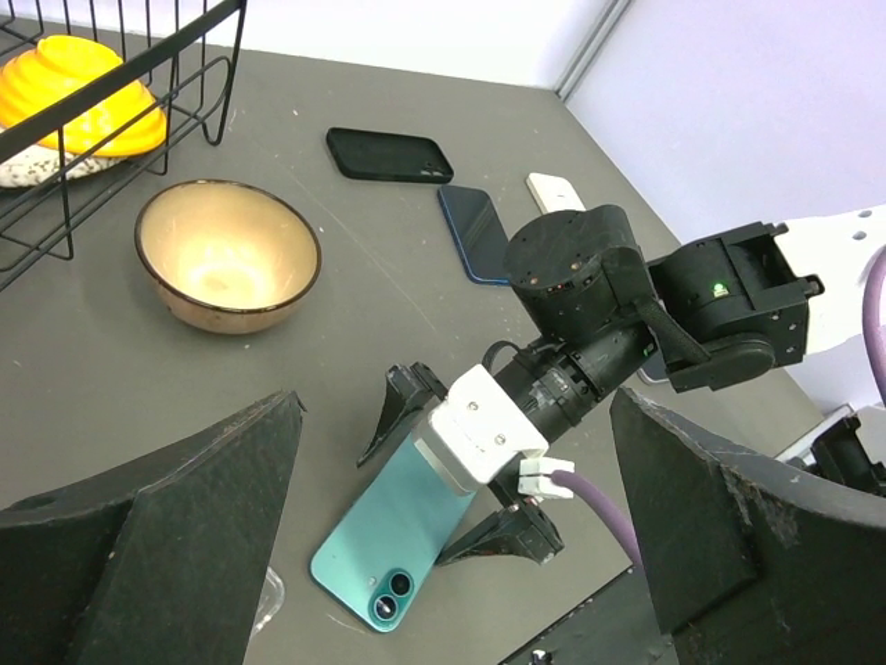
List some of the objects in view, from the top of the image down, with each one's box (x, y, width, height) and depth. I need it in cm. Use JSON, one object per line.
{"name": "black wire basket", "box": [0, 0, 246, 291], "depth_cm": 36.2}
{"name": "yellow bowl", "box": [0, 35, 166, 122], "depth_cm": 40.2}
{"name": "black phone case", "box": [327, 127, 127, 57], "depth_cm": 62.3}
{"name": "white speckled bowl", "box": [0, 145, 123, 43], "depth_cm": 40.1}
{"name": "beige bowl", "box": [136, 180, 185, 154], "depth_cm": 44.1}

